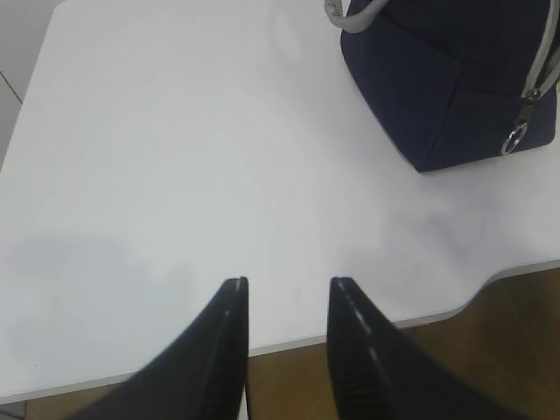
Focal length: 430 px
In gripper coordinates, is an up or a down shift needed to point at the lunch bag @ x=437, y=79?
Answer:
The gripper should go up.
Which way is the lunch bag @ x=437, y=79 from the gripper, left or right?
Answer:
Easy: right.
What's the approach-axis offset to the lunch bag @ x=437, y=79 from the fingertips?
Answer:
About 238mm.
